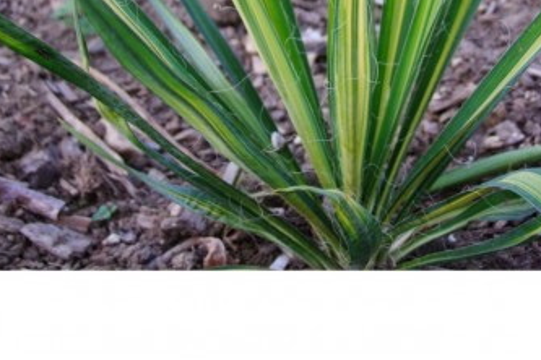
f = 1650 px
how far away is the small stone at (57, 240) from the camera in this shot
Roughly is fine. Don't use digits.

One hundred eleven centimetres

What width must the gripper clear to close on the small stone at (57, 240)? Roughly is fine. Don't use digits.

Two centimetres

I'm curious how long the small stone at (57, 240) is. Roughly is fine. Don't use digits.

Five centimetres

